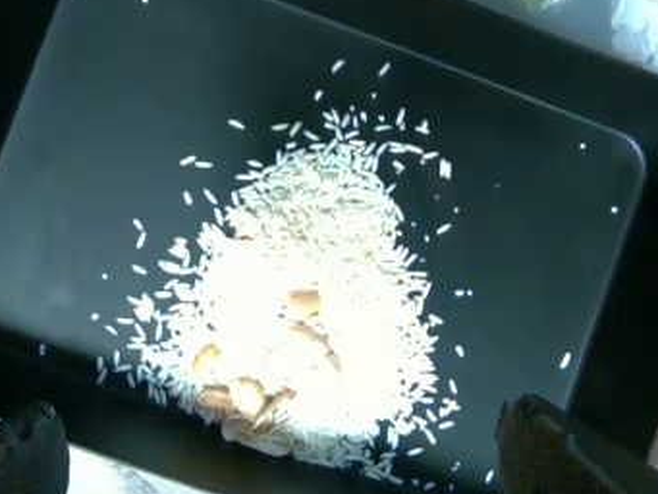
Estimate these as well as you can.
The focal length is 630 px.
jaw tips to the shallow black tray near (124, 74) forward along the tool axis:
6.8 in
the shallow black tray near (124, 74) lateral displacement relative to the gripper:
left: 2.3 in
